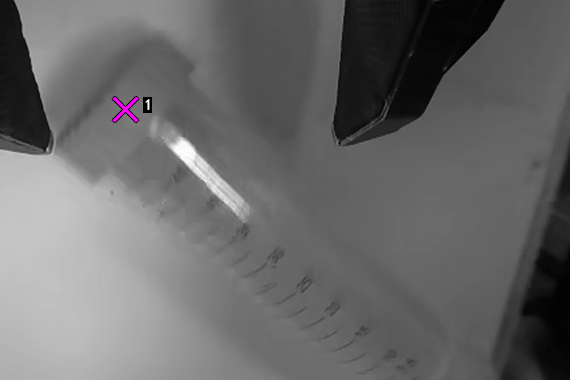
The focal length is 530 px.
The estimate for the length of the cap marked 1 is 1.2 in.
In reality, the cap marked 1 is 0.5 in wide.
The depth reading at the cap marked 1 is 4.0 in.
